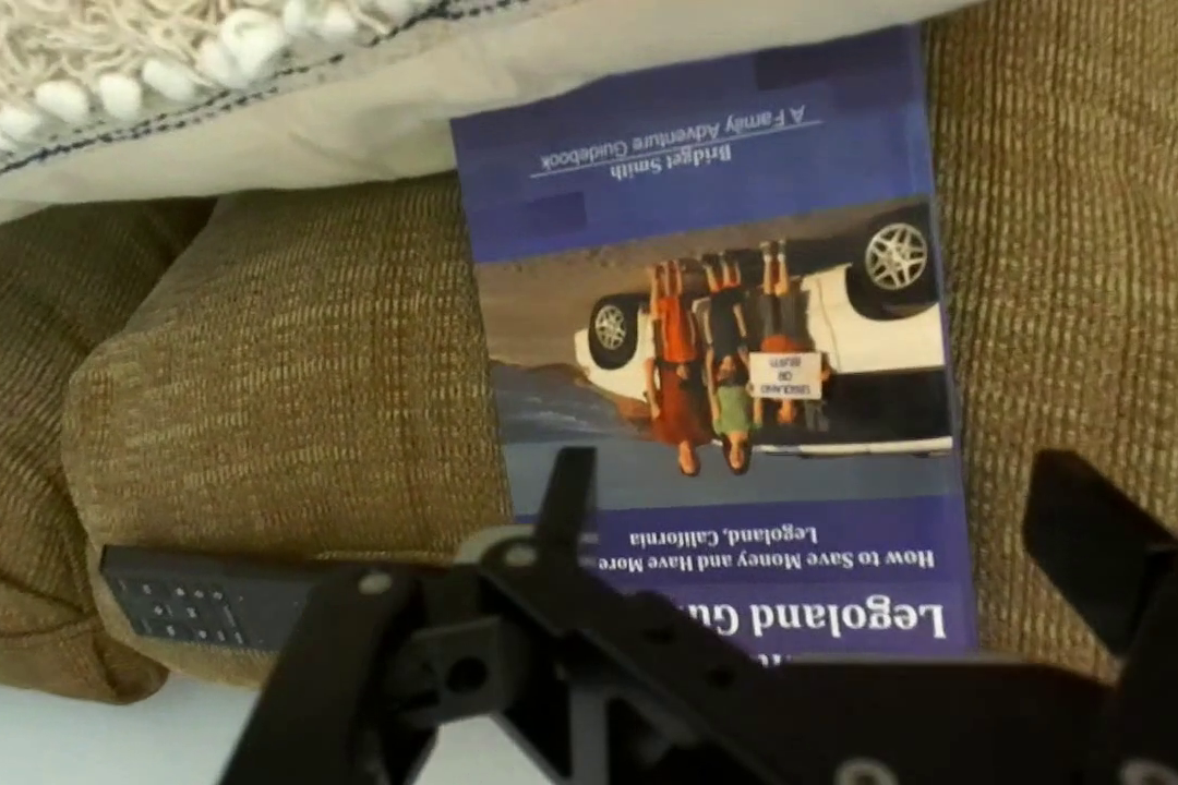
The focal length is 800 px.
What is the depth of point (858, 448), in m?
0.259
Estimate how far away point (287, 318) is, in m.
0.328
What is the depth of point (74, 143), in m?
0.251
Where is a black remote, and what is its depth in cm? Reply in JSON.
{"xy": [196, 604], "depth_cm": 34.2}
